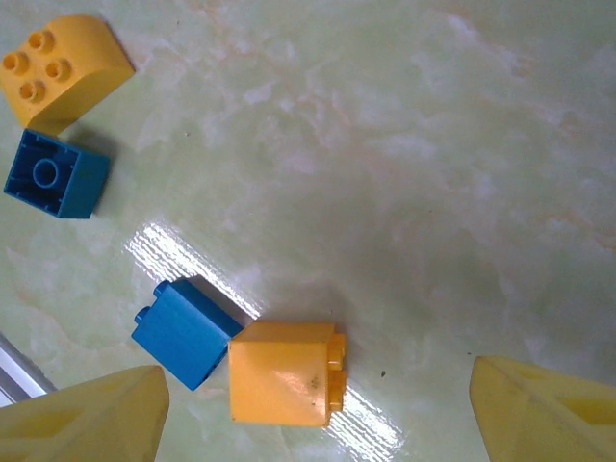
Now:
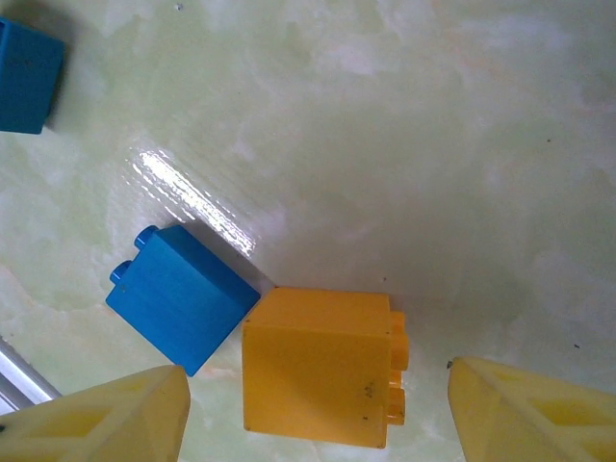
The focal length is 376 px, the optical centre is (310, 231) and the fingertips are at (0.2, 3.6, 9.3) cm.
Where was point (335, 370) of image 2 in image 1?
[292, 369]
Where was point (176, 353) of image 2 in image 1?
[181, 372]
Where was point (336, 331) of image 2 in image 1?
[291, 342]
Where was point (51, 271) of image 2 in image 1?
[87, 319]
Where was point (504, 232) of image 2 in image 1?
[409, 274]
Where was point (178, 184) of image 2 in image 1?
[185, 250]
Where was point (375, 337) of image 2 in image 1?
[317, 343]
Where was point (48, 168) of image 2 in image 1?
[91, 242]
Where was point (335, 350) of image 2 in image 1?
[291, 355]
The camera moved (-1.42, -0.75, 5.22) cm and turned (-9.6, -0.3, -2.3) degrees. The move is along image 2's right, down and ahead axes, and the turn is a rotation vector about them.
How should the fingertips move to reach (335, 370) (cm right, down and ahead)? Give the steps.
Match in image 1: (292, 369)
Lens distortion: small
With the camera's turn undone = (292, 369) rotated by (9.6, 0.3, 2.3) degrees = (291, 300)
Disparity in y = 300 − 370 = -70 px
Pixels from centre = 300 − 231 = 69 px
Depth = (focal length × move down − pixels from centre × move ahead) / disparity = (376 × (-0.75) − 69 × 5.22) / (-70) = (-282 − 360.18) / (-70) = -642.18 / (-70) = 9.2 cm
Right of the camera = (x − centre x) × depth / focal length = (335 − 310) × 9.2 / 376 = 0.6 cm
Down from the camera = (y − centre y) × depth / focal length = (370 − 231) × 9.2 / 376 = 3.4 cm
Offset = (right, down, depth) − fingertips = (0.6, 3.4, 9.2) − (0.2, 3.6, 9.3) = (0.4, -0.2, -0.1) cm
Between the fingers? yes
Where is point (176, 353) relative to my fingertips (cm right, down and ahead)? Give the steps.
Match in image 1: (181, 372)
Lens distortion: small
With the camera's turn undone = (181, 372) rotated by (9.6, 0.3, 2.3) degrees = (185, 299)
Disparity in y = 299 − 353 = -54 px
Pixels from centre = 299 − 231 = 68 px
Depth = (focal length × move down − pixels from centre × move ahead) / disparity = (376 × (-0.75) − 68 × 5.22) / (-54) = (-282 − 354.96) / (-54) = -636.96 / (-54) = 11.8 cm
Right of the camera = (x − centre x) × depth / focal length = (176 − 310) × 11.8 / 376 = -4.2 cm
Down from the camera = (y − centre y) × depth / focal length = (353 − 231) × 11.8 / 376 = 3.8 cm
Offset = (right, down, depth) − fingertips = (-4.2, 3.8, 11.8) − (0.2, 3.6, 9.3) = (-4.4, 0.2, 2.5) cm
Between the fingers? no
